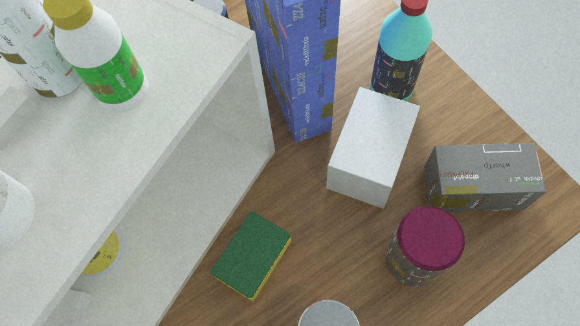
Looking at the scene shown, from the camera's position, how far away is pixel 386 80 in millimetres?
698

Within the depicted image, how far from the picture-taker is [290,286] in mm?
655

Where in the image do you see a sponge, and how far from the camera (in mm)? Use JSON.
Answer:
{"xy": [251, 255], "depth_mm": 642}

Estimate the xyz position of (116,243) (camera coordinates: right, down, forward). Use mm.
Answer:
(-221, 102, 647)

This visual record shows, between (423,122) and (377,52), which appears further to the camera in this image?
(423,122)

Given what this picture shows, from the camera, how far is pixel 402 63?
0.65m

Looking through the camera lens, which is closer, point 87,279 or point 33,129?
point 33,129

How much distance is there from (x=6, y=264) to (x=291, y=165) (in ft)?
1.31

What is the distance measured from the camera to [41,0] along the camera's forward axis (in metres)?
0.39

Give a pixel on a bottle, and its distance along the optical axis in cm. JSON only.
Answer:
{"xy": [401, 50], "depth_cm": 62.8}

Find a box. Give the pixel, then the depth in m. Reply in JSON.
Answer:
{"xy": [371, 147], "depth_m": 0.636}

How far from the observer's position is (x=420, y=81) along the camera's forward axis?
766 millimetres

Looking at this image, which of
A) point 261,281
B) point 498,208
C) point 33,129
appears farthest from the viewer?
point 498,208

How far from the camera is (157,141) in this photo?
0.44 meters

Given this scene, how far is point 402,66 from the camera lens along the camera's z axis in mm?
659

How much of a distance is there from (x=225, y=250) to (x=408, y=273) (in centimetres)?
22.7

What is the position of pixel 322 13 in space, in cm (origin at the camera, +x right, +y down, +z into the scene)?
(3.2, -14.5, 49.3)

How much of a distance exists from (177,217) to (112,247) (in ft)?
0.30

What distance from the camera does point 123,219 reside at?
2.253 feet

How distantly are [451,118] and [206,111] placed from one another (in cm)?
35.2
